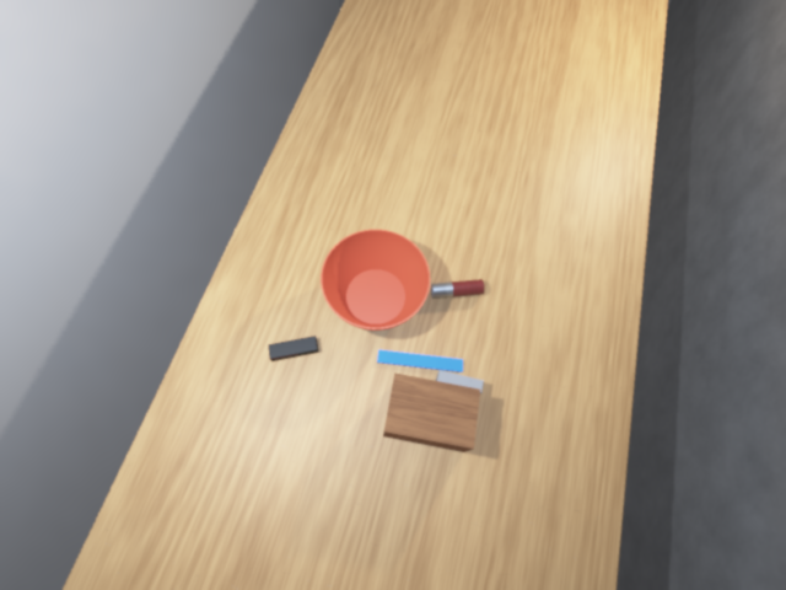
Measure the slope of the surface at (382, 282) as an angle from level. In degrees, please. around 0°
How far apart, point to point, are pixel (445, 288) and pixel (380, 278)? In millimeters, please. around 91 millimeters
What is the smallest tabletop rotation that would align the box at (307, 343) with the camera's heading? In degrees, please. around 74°
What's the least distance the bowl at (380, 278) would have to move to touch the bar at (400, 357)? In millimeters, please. around 28 millimeters
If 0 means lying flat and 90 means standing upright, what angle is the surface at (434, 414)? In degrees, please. around 0°
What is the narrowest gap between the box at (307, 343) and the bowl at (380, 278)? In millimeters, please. around 44 millimeters
